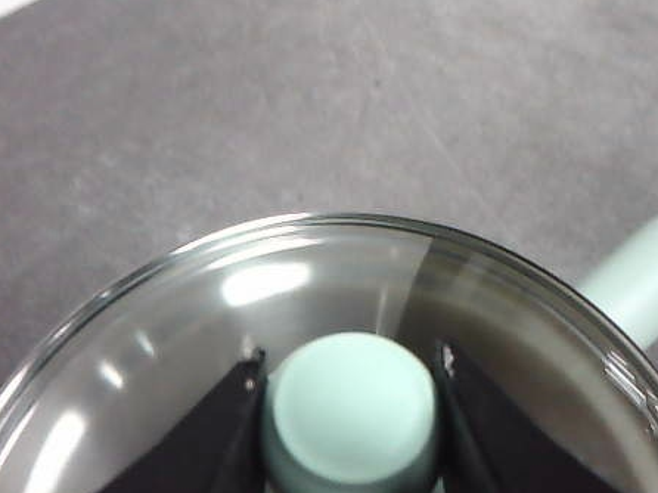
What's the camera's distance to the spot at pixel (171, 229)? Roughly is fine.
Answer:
Roughly 0.39 m.
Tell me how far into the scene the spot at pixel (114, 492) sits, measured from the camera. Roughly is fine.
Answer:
Roughly 0.08 m.
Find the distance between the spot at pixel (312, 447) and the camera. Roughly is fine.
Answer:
Roughly 0.10 m.
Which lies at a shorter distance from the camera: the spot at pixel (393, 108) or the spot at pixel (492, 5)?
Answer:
The spot at pixel (393, 108).
